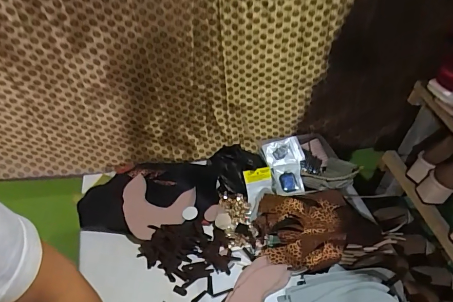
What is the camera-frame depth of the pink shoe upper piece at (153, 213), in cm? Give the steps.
Opposite edges: (122, 203), (195, 203)
True size across the line of sight ≈ 16.5 cm
Size in the image = 195 - 122 = 73 px
Focal length ≈ 350 px
Depth = focal length * true size / size in the image = 350 * 16.5 / 73 = 79.1 cm
